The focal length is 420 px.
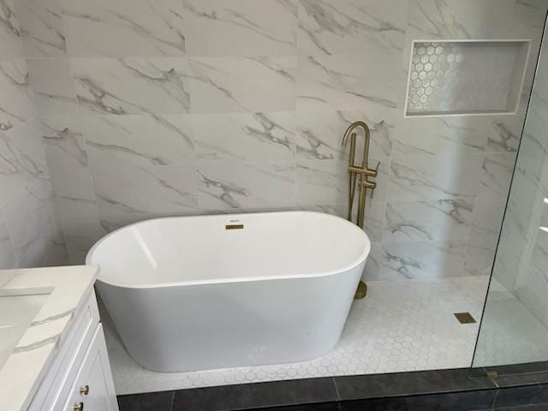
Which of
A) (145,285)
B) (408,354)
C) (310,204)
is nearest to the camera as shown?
(145,285)

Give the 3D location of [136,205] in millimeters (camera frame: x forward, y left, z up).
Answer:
(2488, 819, 3)

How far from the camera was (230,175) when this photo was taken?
2.47 metres

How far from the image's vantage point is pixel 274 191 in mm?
2537

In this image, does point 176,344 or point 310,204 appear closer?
point 176,344

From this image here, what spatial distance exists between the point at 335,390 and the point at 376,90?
1598 mm

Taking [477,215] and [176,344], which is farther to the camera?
[477,215]

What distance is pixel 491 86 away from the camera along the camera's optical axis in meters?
2.48

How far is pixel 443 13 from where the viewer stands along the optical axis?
2240mm

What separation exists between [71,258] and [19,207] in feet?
2.13

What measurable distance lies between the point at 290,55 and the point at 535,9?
138 centimetres

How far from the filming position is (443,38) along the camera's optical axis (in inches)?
90.0

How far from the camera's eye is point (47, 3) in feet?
6.73

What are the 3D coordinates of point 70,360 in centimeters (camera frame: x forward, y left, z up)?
(117, 57, -44)

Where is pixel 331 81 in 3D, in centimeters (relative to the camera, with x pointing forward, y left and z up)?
(232, -32, 69)

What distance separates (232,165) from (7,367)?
164cm

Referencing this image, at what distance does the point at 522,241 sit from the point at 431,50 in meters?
1.18

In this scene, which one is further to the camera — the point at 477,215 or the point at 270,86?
the point at 477,215

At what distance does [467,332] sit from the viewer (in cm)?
234

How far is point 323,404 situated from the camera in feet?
6.17

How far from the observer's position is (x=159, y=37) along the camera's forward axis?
2.15 metres

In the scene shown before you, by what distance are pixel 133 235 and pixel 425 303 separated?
180 centimetres

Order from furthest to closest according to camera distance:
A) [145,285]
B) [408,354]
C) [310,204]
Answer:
[310,204] > [408,354] > [145,285]
